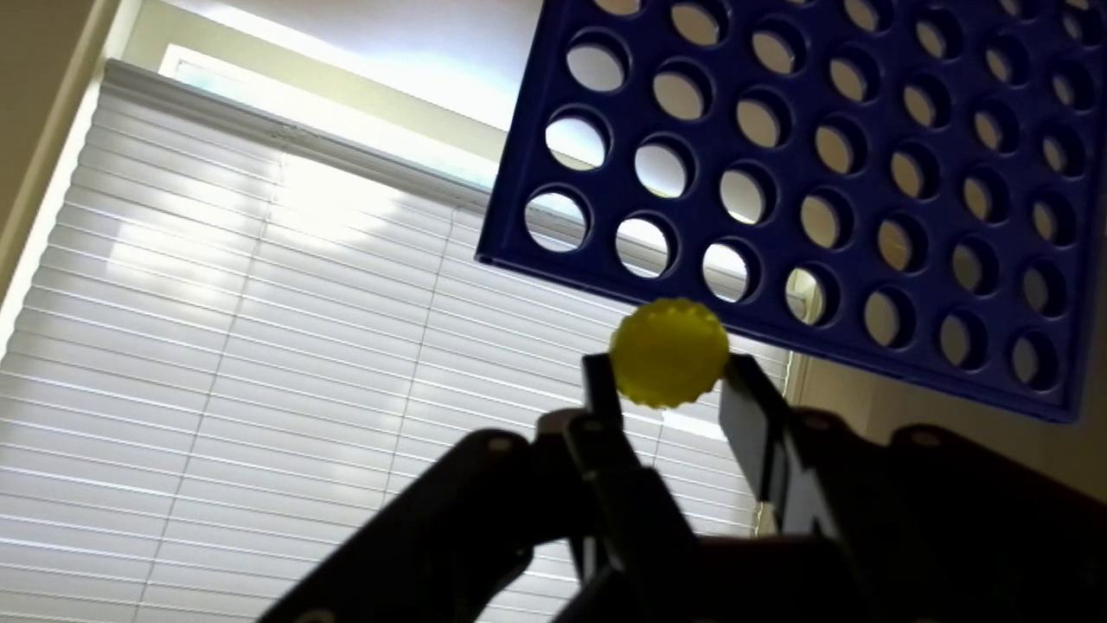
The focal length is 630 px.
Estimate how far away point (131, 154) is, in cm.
65.7
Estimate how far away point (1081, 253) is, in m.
0.274
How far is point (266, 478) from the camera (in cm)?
67.5
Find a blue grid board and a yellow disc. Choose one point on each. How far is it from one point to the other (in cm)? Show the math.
Blue grid board: pixel (1039, 96), depth ≈ 28.1 cm
Yellow disc: pixel (670, 347), depth ≈ 16.0 cm
Difference in the image plane ≈ 21.3 cm
Depth difference = 28.1 - 16.0 = 12.1 cm
Total distance = √(difference in the image plane² + depth difference²) = √(21.3² + 12.1²) = 24.5 cm
